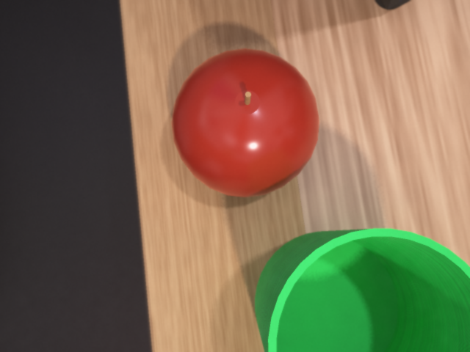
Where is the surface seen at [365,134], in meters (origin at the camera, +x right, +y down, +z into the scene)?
(0.084, -0.027, 0.255)

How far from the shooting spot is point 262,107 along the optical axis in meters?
0.18

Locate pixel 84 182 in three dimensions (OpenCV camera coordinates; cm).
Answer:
(-35.7, 1.5, 93.7)

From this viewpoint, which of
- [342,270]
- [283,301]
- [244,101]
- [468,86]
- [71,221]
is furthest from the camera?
[71,221]

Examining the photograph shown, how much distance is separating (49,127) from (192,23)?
31.80 inches

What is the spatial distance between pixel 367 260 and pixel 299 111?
109 millimetres

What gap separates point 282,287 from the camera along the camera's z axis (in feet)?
0.49

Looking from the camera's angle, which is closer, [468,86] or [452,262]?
[452,262]

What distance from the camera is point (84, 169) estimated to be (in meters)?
0.94

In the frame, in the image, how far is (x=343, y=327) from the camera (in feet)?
0.77

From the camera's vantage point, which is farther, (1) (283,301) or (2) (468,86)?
(2) (468,86)

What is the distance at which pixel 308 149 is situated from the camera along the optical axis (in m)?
0.20

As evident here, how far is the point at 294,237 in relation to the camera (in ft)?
0.80

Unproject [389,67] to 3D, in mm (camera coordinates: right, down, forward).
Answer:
(102, -72, 262)

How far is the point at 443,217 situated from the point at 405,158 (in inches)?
1.70

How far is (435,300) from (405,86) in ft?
0.46

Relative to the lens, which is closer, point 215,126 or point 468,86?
point 215,126

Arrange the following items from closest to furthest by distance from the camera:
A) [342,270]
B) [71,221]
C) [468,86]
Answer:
[342,270], [468,86], [71,221]

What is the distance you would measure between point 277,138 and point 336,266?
100 mm

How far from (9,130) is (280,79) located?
0.96 metres

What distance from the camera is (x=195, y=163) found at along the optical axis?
0.646 feet

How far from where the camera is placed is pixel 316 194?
25.0 centimetres

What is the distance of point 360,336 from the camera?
23.3 centimetres
